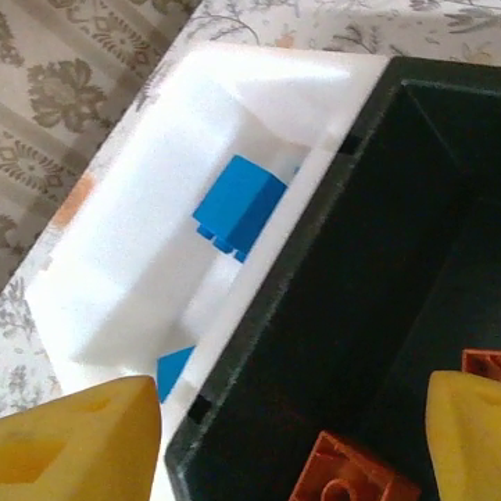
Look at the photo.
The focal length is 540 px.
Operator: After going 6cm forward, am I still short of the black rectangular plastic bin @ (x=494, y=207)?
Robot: Yep.
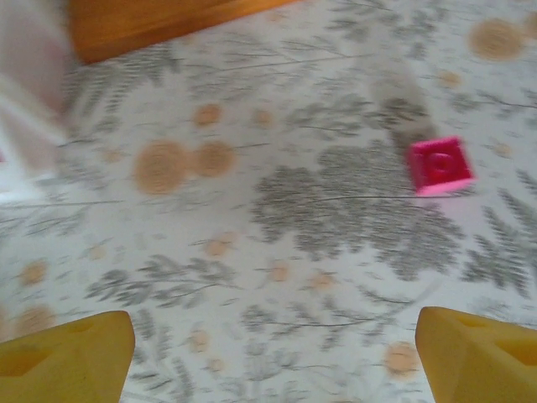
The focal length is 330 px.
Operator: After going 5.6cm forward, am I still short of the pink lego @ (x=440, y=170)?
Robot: Yep.
